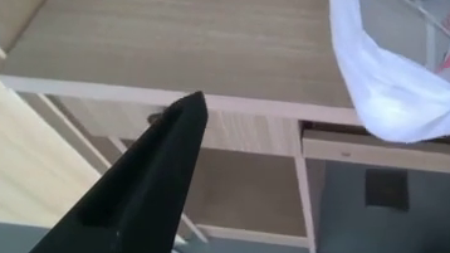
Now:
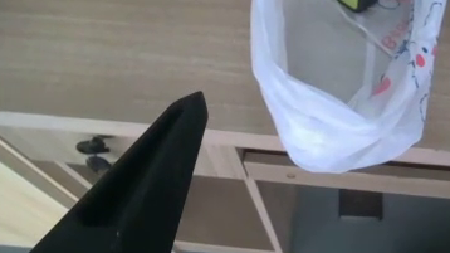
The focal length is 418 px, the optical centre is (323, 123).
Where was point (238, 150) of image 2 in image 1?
[300, 125]
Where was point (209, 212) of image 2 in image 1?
[241, 198]
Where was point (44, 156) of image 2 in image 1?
[104, 131]
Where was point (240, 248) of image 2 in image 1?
[272, 233]
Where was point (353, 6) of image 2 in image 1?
out of view
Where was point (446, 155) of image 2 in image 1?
out of view
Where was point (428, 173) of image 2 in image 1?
out of view
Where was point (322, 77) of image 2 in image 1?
hidden
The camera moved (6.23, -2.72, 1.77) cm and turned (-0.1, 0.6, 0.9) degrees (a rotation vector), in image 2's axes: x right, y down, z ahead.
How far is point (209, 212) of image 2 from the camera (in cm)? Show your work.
In image 1: (241, 198)
Lens distortion: small
With the camera's turn undone = (241, 198) rotated by (0.1, -0.6, -0.9) degrees = (238, 199)
Disparity in x = 238 - 209 = 29 px
Pixels from centre = 238 - 323 = -85 px
Depth = (focal length · move right - pixels from centre · move ahead) / disparity = (418 · 6.23 - (-85) · 1.77) / 29 = (2604.14 - (-150.45)) / 29 = 2754.59 / 29 = 95.0 cm
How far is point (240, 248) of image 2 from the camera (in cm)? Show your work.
In image 1: (272, 233)
Lens distortion: small
With the camera's turn undone = (272, 233) rotated by (0.1, -0.6, -0.9) degrees = (269, 233)
Disparity in x = 269 - 240 = 29 px
Pixels from centre = 269 - 323 = -54 px
Depth = (focal length · move right - pixels from centre · move ahead) / disparity = (418 · 6.23 - (-54) · 1.77) / 29 = (2604.14 - (-95.58)) / 29 = 2699.72 / 29 = 93.1 cm
